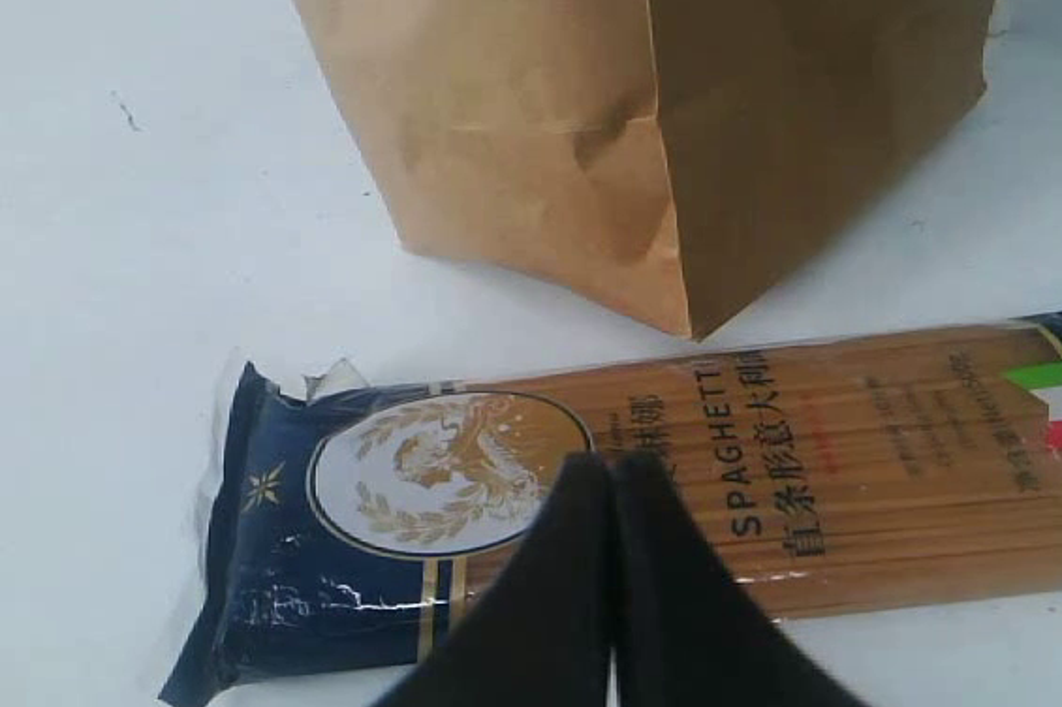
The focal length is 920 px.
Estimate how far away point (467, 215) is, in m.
0.27
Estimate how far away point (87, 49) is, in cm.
45.4
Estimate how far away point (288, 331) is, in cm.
29.4
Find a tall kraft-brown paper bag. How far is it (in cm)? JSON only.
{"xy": [624, 81], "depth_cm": 20.2}
